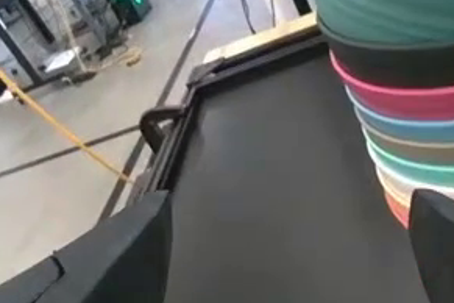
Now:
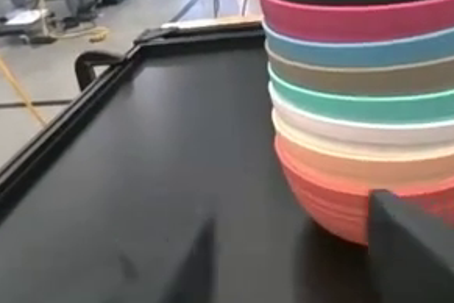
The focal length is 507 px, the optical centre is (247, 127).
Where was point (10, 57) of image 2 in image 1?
[58, 102]
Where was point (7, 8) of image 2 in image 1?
[42, 55]
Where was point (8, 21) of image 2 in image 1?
[47, 67]
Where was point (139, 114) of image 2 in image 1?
[219, 167]
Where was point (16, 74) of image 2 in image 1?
[68, 120]
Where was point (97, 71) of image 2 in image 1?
[163, 127]
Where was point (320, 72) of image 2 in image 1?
[431, 150]
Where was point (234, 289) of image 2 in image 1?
out of view
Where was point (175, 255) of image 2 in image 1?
on the gripper
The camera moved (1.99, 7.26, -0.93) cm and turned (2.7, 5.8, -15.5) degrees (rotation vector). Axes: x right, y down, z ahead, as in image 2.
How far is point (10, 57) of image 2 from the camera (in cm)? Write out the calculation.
Same point in image 1: (58, 102)
Lens distortion: small
Without the rotation = (58, 102) rotated by (-2.7, -5.8, 15.5) degrees = (10, 66)
Shift in y = 66 - 57 = 9 px, too small to triangulate
Depth ≈ 411.3 cm
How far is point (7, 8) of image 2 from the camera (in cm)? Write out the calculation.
Same point in image 1: (42, 55)
Lens distortion: small
Without the rotation = (42, 55) rotated by (-2.7, -5.8, 15.5) degrees = (7, 15)
Shift in y = 15 - 8 = 7 px, too small to triangulate
Depth ≈ 480.9 cm
